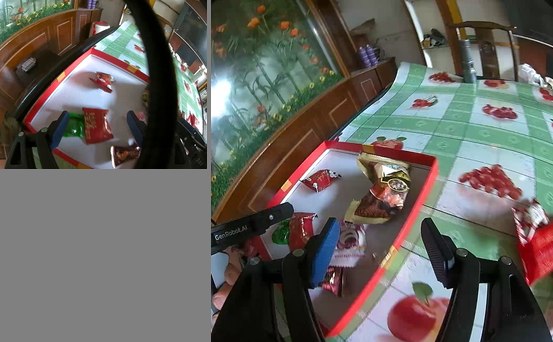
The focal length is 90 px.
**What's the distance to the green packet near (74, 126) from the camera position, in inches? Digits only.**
5.3

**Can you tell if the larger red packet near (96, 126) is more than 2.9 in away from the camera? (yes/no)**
yes

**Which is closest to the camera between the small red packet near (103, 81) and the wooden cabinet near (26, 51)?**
small red packet

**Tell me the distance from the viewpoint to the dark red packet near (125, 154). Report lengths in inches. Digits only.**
4.9

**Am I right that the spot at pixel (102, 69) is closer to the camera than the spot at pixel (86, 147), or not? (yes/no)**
no

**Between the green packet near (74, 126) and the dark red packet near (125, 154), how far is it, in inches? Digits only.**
4.3

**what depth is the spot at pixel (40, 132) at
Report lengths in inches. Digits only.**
2.3

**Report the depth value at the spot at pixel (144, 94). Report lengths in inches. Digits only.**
8.4

